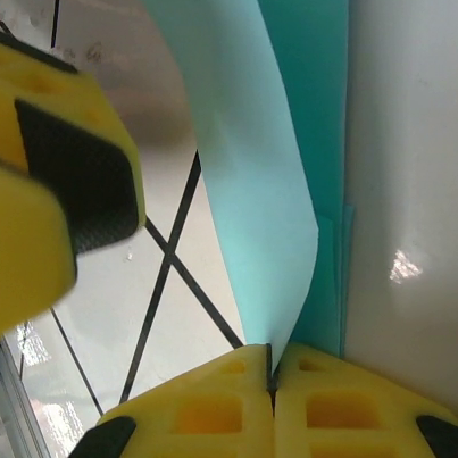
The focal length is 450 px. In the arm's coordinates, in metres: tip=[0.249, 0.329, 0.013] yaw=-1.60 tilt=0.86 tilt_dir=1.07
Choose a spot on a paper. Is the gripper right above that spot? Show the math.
Paper: pixel (254, 152)
Where the gripper would land: (288, 362)
Error right in the picture ≈ -0.003 m
Error up in the picture ≈ 0.044 m
Picture right, in the arm's axes = (cos(yaw), sin(yaw)) = (cos(-1.60), sin(-1.60)) = (-0.029, -1.000)
Picture up, in the arm's axes = (-sin(yaw), cos(yaw)) = (1.000, -0.029)
Move = error right * picture right + error up * picture up = -0.003 * (-0.029, -1.000) + 0.044 * (1.000, -0.029) = (0.044, 0.002) m
Target = tip + move = (0.249, 0.329) + (0.044, 0.002) = (0.293, 0.331) m
Distance to move = sqrt(0.044^2 + 0.002^2) = 0.044 m
Lined up (within 0.02 m)? 0.044 >= 0.02, so no
